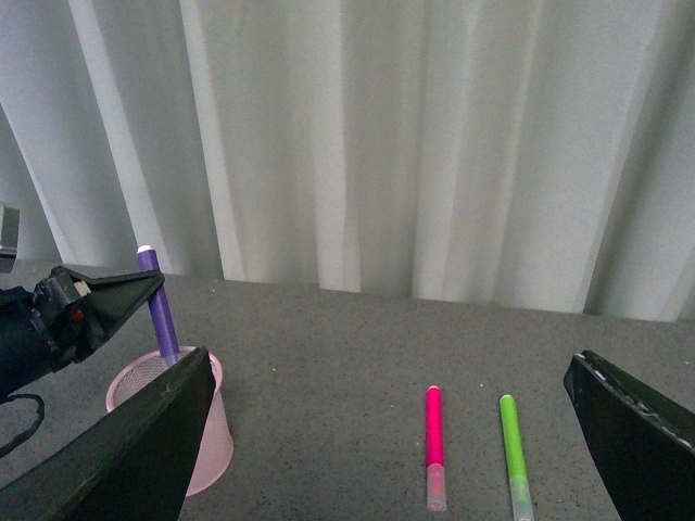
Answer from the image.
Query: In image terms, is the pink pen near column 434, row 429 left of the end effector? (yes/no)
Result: no
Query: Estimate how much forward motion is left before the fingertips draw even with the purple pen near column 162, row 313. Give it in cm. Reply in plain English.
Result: The remaining forward travel before the fingers are even with the purple pen near column 162, row 313 is 21 cm.
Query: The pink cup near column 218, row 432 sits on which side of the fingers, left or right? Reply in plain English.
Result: With the gripper as reference, the pink cup near column 218, row 432 sits to the left.
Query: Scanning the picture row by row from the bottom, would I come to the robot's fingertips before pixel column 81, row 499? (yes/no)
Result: No.
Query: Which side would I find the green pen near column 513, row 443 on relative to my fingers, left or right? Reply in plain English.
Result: Compared with the jaws, the green pen near column 513, row 443 is off to the right.
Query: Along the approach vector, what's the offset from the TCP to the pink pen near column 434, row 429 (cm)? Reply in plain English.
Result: Ignoring sideways offset, the pink pen near column 434, row 429 is ahead of the fingertips along the tool axis by 21 cm.
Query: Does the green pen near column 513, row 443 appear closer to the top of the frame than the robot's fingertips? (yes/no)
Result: No.
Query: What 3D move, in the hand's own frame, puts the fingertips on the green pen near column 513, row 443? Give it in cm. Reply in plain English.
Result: Measured from the fingertips in the gripper frame, the green pen near column 513, row 443 lies 15 cm right, 27 cm down and 19 cm forward.
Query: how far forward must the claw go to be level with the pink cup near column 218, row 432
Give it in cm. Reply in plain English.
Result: Moving straight along its axis, the tool tip reaches the level of the pink cup near column 218, row 432 after 18 cm.
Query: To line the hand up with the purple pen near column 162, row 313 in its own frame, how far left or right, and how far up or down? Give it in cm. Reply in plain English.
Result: In the gripper frame, pointing the fingers straight at the purple pen near column 162, row 313 calls for a shift of 16 cm left and 14 cm down.
